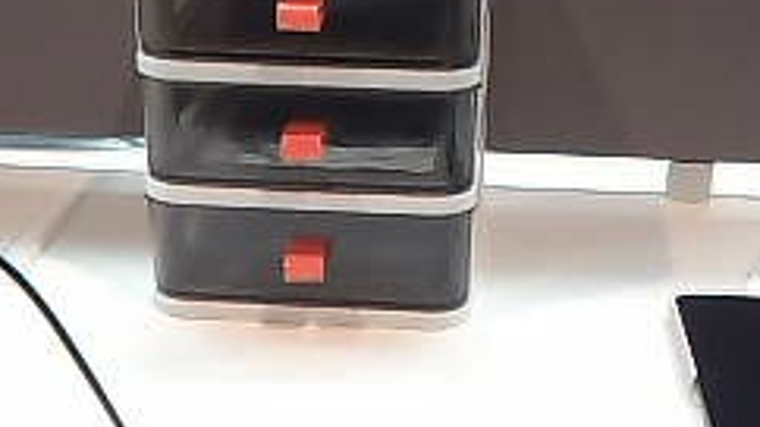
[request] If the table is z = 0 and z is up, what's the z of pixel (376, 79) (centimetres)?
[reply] Around 10.2 cm
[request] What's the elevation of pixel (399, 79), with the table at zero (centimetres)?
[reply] Around 10.2 cm
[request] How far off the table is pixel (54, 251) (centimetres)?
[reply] Around 0.0 cm
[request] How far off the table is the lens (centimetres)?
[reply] Around 24.6 cm
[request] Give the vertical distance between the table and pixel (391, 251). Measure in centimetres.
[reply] Around 3.1 cm
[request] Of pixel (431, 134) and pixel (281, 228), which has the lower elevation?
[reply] Pixel (281, 228)
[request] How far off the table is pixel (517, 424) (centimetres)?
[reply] Around 0.0 cm
